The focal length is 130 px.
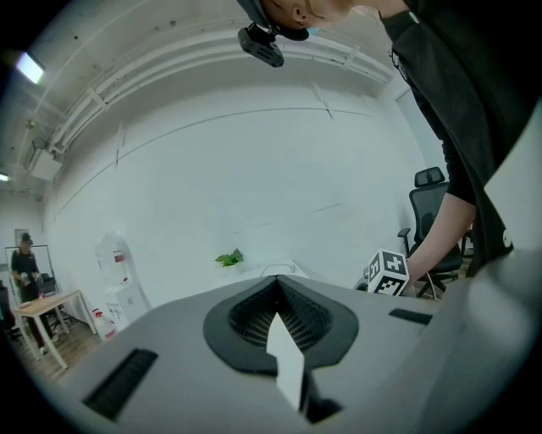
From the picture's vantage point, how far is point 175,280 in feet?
2.807

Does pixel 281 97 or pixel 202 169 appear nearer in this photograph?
pixel 202 169

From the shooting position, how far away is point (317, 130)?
113.9 centimetres

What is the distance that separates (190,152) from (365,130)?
2.017m

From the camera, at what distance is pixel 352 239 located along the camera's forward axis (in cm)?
110.3

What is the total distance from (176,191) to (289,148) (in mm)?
1041

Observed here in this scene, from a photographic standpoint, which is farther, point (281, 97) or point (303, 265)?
point (281, 97)

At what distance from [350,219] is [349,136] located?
3.161 feet

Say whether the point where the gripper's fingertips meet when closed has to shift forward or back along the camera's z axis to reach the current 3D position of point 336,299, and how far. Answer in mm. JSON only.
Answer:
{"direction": "back", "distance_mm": 42}

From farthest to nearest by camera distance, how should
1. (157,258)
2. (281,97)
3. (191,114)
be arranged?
1. (281,97)
2. (191,114)
3. (157,258)

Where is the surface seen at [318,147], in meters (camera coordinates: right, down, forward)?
(0.441, -0.652, 1.121)

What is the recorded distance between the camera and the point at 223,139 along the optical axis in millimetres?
994

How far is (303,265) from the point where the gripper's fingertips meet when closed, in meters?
1.005

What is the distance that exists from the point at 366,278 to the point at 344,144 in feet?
4.604

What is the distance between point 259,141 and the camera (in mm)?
1039

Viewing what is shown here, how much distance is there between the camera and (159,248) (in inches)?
33.70

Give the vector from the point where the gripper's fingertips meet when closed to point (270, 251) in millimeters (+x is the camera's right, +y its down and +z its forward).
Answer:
(-23, 232, 873)

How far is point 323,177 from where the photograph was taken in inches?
43.38

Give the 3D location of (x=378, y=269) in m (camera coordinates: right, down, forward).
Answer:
(0.208, 0.108, 0.198)

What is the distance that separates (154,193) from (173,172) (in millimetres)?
253

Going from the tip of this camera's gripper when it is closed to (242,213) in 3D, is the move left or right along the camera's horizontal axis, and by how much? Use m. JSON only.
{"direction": "left", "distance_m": 0.240}

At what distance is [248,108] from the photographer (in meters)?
1.052

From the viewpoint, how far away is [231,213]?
0.965m

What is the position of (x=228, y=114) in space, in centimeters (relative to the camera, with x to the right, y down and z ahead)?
(-42.8, -97.1, 101.6)

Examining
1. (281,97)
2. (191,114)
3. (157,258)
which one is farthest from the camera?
(281,97)

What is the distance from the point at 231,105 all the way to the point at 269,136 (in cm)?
55.8
